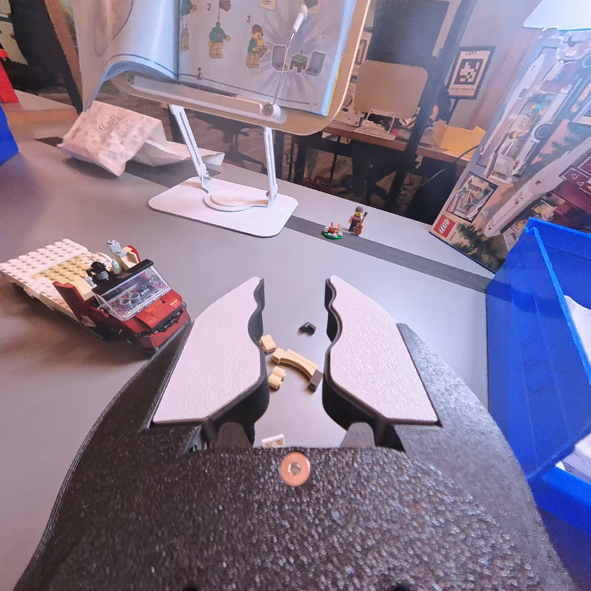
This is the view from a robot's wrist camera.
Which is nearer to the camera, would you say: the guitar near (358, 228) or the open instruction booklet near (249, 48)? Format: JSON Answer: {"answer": "open instruction booklet"}
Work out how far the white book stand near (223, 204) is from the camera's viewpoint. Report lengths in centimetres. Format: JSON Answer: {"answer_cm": 42.0}
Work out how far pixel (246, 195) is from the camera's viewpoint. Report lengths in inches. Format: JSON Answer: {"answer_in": 18.1}
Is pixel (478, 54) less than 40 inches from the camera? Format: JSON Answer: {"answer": false}
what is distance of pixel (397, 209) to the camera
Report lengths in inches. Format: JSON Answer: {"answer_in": 83.0}
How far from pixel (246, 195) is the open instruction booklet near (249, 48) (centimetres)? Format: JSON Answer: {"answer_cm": 21.3}
